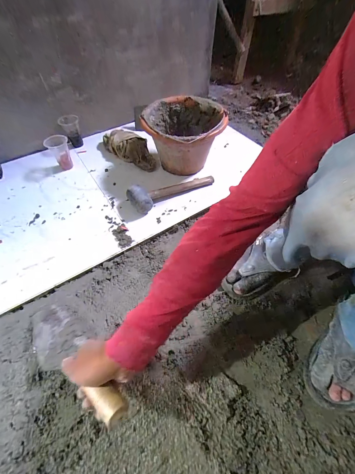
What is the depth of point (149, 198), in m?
0.623
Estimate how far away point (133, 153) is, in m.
0.743
